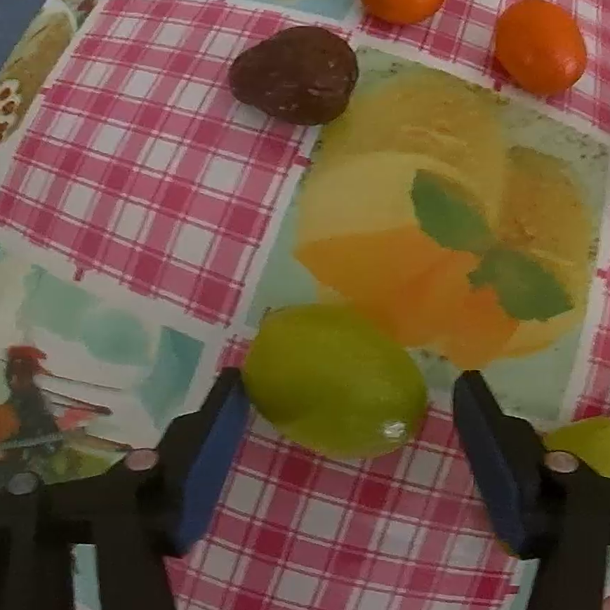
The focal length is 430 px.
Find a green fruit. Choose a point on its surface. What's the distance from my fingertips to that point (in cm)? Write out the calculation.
Where the fingertips would meet: pixel (346, 374), depth ≈ 13.1 cm
Green fruit: pixel (326, 378), depth ≈ 10.1 cm
Forward = object depth - fingertip depth = 10.1 - 13.1 = -3.0 cm
Right of the fingertips ≈ -0.5 cm
Down from the fingertips ≈ -0.7 cm
Straight-line distance = √(forward² + right² + down²) = √((-3.0)² + (-0.5)² + (-0.7)²) = 3.1 cm
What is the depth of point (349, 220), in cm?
14.2
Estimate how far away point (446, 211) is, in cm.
14.4
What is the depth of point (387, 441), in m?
0.105
